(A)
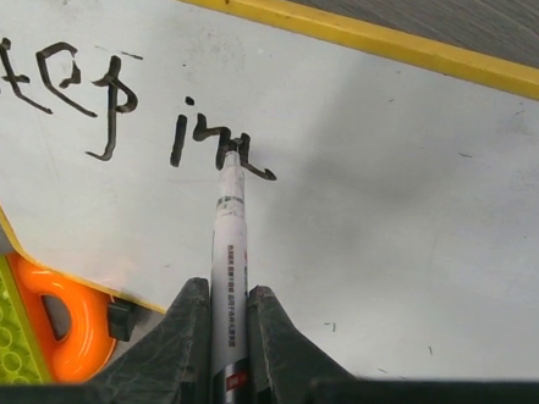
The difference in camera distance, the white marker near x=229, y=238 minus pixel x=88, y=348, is -17.2 cm.
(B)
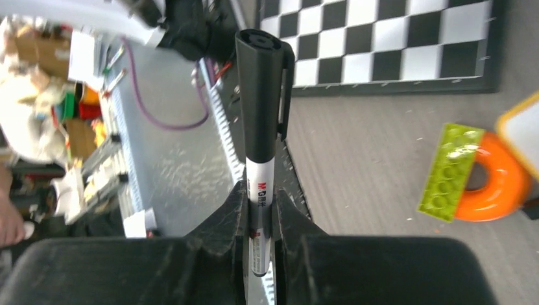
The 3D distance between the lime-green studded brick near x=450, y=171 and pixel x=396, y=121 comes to 8.6 cm.
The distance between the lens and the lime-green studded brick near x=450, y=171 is 28.0 cm.
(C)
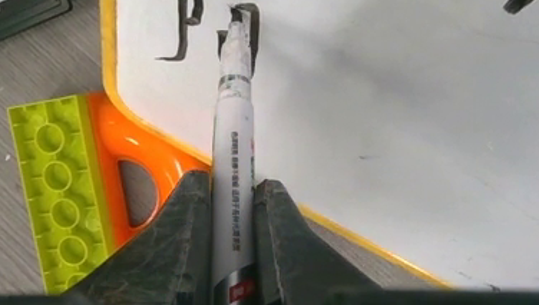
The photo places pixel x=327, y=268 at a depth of 9.2 cm.
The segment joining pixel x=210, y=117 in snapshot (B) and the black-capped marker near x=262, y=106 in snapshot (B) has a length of 47.7 cm.
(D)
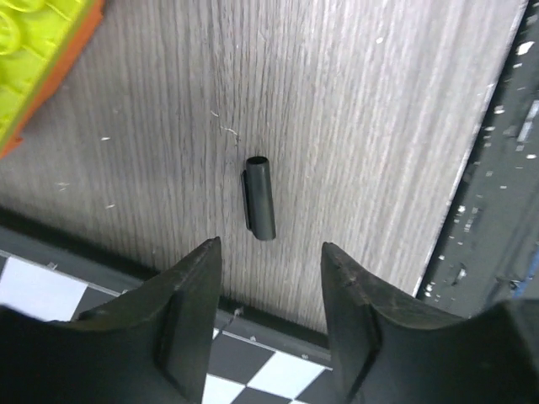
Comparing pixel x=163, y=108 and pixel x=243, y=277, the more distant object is pixel x=243, y=277.
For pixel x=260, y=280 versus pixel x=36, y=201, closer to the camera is pixel x=36, y=201.
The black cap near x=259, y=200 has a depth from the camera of 17.2 cm.
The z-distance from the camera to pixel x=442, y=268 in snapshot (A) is 19.3 cm.
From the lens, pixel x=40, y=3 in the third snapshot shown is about 25.8 cm away.
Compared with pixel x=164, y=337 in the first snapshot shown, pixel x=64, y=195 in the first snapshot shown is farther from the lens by 13.7 cm.
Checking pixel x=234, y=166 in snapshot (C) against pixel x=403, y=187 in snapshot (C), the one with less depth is pixel x=234, y=166 in snapshot (C).
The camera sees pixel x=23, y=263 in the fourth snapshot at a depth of 16.7 cm.
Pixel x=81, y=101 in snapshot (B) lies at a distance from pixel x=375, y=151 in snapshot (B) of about 276.2 cm.
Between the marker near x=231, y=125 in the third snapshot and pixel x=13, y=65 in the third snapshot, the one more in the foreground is the marker near x=231, y=125 in the third snapshot.
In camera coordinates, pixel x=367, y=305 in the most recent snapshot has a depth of 7.9 cm.
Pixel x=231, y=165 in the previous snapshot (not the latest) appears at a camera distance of 14.1 cm.
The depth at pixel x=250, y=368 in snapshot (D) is 21.5 cm.
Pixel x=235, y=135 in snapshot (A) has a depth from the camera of 17.4 cm.
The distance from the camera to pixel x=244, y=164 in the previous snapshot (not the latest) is 14.2 cm.
